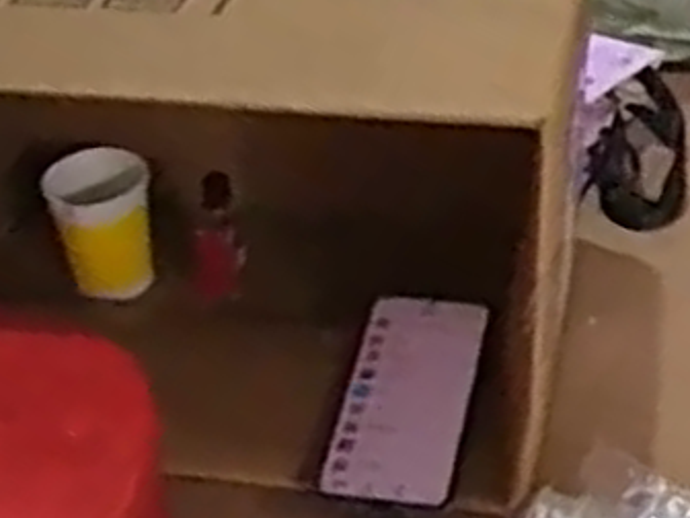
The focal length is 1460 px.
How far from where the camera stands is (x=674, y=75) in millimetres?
1134

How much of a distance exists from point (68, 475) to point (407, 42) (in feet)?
1.038

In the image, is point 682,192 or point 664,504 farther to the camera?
point 682,192

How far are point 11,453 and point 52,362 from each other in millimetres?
101

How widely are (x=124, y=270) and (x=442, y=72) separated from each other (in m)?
0.262

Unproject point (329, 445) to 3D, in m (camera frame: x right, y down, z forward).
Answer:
(-0.009, 0.103, 0.808)

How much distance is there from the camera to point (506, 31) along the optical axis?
0.800m

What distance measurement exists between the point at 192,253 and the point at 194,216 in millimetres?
24

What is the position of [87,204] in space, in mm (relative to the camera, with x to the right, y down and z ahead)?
(-167, -35, 944)

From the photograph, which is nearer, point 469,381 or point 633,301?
point 469,381

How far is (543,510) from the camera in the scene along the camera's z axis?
0.713m

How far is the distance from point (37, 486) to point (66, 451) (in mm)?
24

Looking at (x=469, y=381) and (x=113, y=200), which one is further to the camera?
(x=113, y=200)

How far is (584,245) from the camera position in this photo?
0.992 metres

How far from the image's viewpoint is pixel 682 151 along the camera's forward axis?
109.1 centimetres

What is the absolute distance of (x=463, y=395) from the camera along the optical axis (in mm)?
842

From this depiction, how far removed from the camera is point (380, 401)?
83.5 cm

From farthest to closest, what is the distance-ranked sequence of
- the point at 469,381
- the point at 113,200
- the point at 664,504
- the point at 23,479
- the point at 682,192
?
the point at 682,192, the point at 113,200, the point at 469,381, the point at 664,504, the point at 23,479

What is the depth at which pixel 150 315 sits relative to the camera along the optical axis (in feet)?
3.130

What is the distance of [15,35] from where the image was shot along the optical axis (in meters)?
0.758

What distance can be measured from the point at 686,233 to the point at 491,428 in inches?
12.04

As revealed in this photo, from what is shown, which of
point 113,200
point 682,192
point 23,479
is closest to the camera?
point 23,479

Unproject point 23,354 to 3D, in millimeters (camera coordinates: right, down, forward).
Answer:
(-169, 50, 763)
